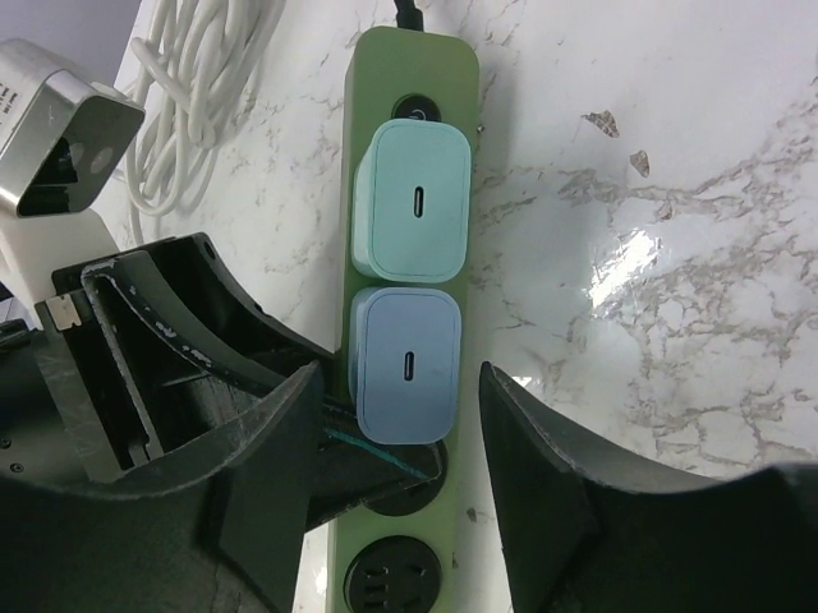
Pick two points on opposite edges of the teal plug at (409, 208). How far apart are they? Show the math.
Real span ≈ 4.3 cm
Endpoints: (405, 281), (416, 121)
Span in pixels = √((416 - 405)² + (281 - 121)²) = 160 px
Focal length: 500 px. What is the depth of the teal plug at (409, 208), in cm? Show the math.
Depth = focal length · real span / span in pixels = 500 · 4.3 / 160 = 13.4 cm
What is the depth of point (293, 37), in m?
0.266
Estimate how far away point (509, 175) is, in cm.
19.4
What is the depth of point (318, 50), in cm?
25.5
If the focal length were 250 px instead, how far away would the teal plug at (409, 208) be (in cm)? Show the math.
Depth = focal length · real span / span in pixels = 250 · 4.3 / 160 = 6.7 cm
